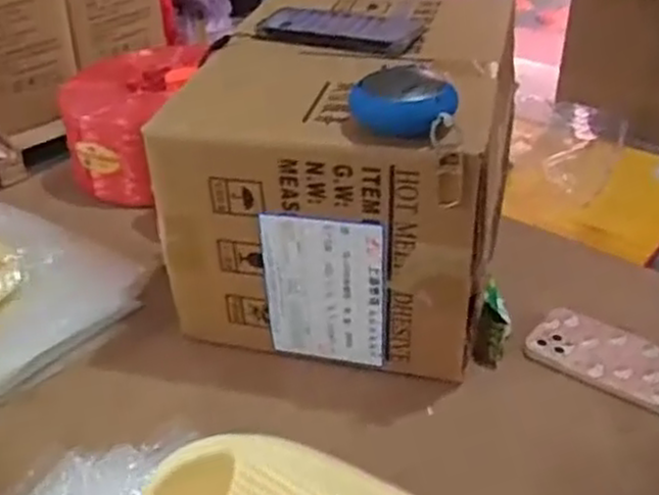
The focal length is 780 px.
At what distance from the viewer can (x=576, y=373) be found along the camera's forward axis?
0.700m

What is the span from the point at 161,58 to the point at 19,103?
4.611 feet

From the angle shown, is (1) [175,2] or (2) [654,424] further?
(1) [175,2]

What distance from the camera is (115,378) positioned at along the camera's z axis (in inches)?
28.69

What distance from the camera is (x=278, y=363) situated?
73.2 centimetres

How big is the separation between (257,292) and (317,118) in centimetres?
17.0

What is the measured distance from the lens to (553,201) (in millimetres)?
974

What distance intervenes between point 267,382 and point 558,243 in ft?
1.167

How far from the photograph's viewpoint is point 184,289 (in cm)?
72.1

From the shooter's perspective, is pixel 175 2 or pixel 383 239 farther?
pixel 175 2

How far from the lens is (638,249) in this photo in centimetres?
88.1

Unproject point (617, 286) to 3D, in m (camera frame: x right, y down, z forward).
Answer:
(0.298, 0.040, 0.813)

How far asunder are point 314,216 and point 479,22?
296 mm

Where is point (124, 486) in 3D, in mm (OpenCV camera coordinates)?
(-151, 176, 566)

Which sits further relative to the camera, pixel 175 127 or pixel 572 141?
pixel 572 141

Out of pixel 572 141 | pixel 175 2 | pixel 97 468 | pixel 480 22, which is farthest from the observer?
pixel 175 2

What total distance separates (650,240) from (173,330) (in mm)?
534

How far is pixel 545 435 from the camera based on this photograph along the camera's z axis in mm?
621

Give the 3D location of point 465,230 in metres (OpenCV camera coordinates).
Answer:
(0.107, -0.014, 0.614)

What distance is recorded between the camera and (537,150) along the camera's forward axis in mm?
1011

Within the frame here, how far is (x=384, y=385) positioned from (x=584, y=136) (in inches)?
19.68

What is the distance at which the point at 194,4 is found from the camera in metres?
2.506

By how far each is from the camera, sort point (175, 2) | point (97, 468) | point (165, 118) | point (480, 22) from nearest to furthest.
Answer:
point (97, 468) → point (165, 118) → point (480, 22) → point (175, 2)
